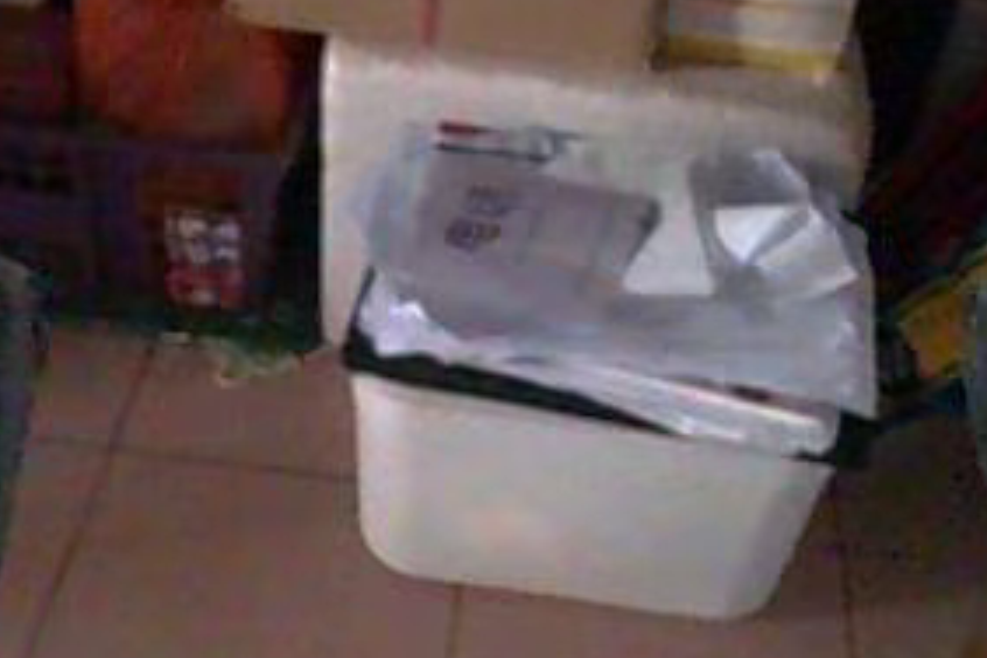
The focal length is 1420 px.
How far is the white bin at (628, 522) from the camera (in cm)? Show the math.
Physical size ≈ 29.0 cm
Endpoints: (357, 459), (787, 559)
Size in pixels = √((787 − 357)² + (559 − 459)²) = 441 px
Distance = focal length × physical size ÷ size in pixels = 1420 × 29.0 ÷ 441 = 93.4 cm
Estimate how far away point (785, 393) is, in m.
0.82
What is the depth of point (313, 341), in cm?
115.3
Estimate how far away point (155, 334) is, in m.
1.17
